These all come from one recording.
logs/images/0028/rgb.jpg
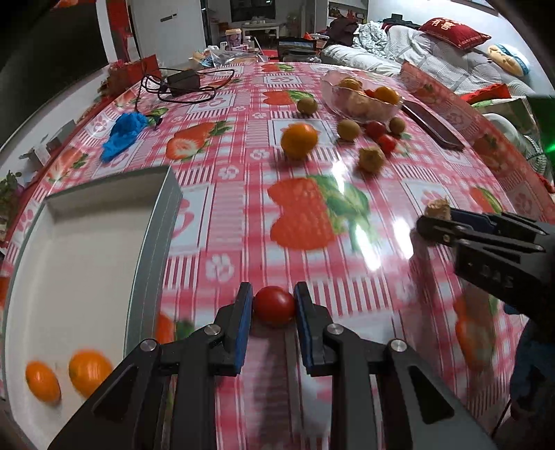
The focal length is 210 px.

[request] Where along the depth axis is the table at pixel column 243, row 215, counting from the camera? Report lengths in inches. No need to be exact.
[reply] 6 in
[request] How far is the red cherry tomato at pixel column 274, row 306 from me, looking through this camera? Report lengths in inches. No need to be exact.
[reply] 4 in
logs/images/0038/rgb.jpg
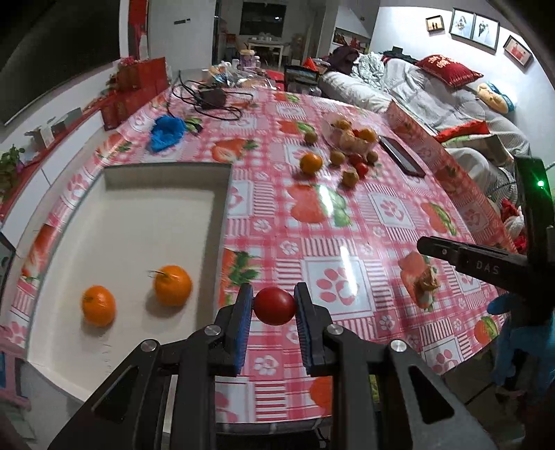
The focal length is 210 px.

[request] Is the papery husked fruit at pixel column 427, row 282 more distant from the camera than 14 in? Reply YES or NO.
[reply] NO
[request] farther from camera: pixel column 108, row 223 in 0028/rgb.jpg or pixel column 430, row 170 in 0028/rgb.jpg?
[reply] pixel column 430, row 170 in 0028/rgb.jpg
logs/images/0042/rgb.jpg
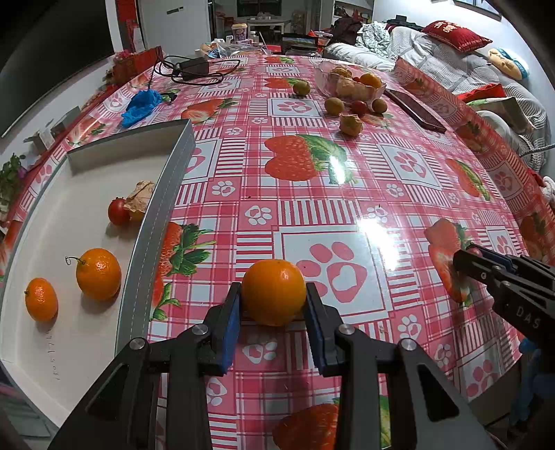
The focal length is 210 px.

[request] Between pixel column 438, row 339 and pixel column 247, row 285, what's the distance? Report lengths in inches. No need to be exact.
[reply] 5 in
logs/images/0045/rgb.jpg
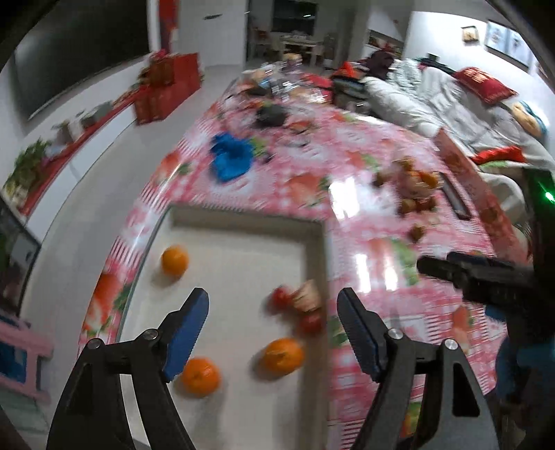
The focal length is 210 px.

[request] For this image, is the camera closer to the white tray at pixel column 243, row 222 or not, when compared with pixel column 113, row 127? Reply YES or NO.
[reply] YES
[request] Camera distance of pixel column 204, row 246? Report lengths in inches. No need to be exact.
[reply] 10 in
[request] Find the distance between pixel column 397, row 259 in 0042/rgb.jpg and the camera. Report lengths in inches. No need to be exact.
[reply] 5 in
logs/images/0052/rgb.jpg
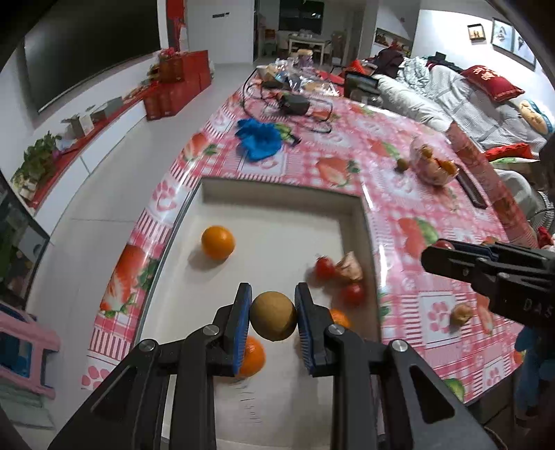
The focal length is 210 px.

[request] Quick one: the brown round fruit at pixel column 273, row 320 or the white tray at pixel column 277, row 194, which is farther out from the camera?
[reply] the white tray
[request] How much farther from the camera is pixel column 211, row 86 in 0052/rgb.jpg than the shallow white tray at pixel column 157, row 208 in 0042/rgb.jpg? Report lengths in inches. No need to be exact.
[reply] 83 in
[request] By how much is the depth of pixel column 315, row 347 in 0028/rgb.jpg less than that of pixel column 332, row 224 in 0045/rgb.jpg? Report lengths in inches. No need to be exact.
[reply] 9 in
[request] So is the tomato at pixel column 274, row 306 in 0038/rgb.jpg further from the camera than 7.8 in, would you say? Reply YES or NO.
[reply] NO
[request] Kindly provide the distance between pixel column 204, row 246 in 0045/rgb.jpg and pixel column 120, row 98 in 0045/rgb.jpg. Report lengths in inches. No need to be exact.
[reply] 93 in
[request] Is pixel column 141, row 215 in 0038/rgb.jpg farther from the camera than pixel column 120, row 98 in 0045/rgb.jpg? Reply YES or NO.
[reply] NO
